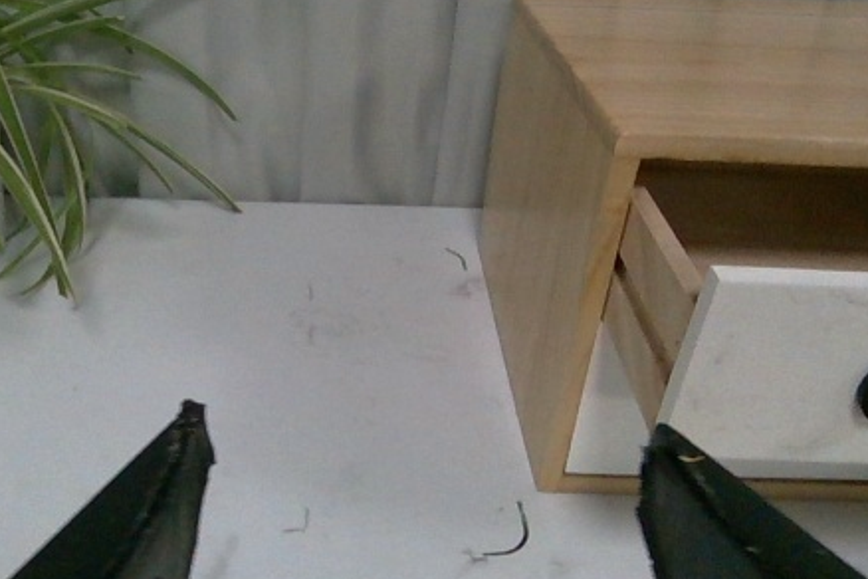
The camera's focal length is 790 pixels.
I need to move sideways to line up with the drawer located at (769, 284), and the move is 13 centimeters right.
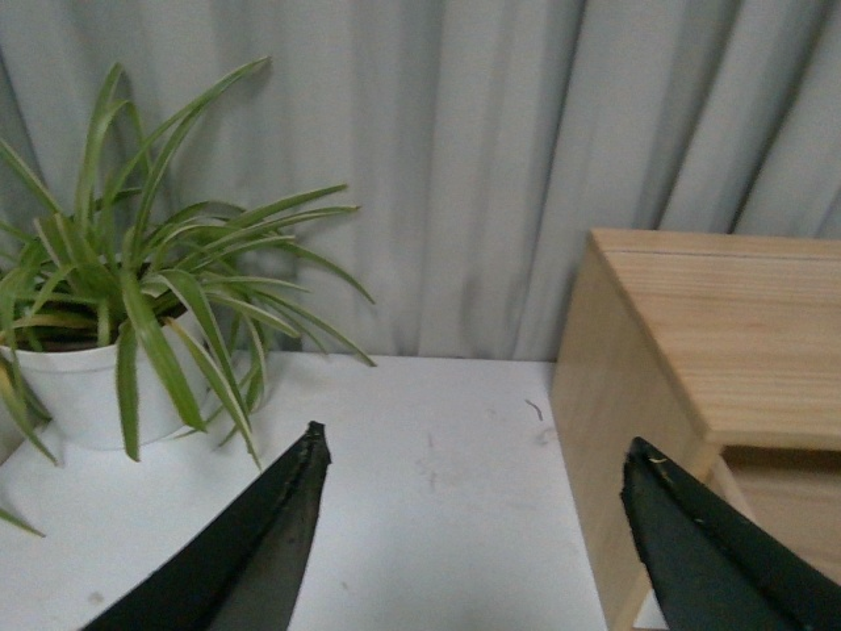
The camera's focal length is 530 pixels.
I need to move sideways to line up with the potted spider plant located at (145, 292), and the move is 22 centimeters left.
